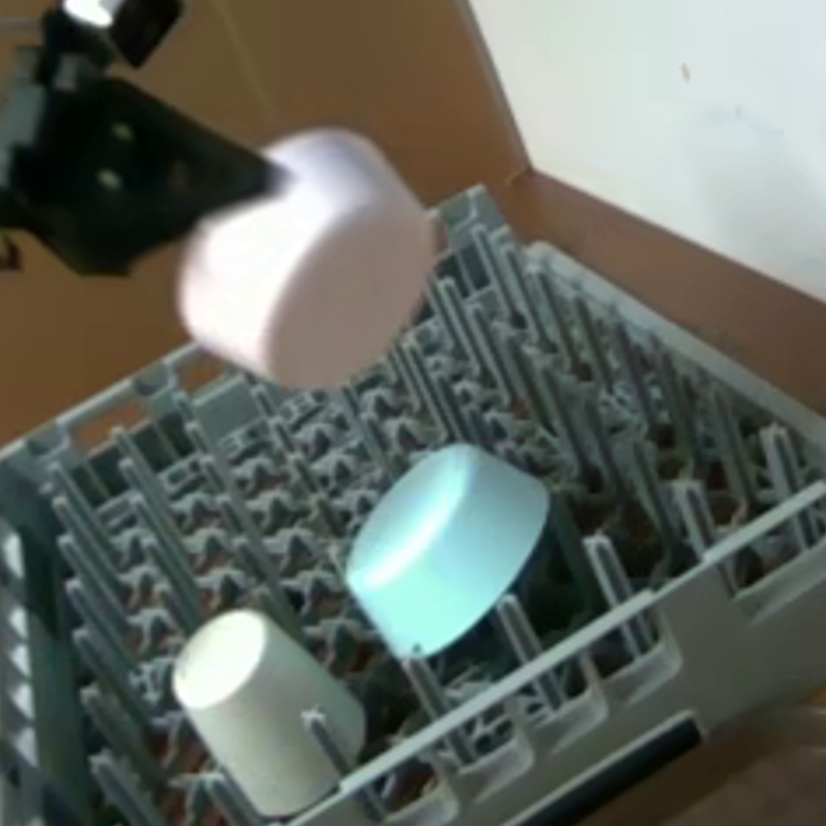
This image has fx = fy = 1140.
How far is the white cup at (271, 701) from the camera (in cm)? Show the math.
Real size ≈ 6.6 cm
Edges: (215, 758), (314, 659)
Apparent size = √((314 - 215)² + (758 - 659)²) = 140 px
Distance = focal length · real size / apparent size = 1140 · 6.6 / 140 = 53.7 cm
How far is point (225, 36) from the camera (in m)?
1.032
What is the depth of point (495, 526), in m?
0.557
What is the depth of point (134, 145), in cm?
45.2
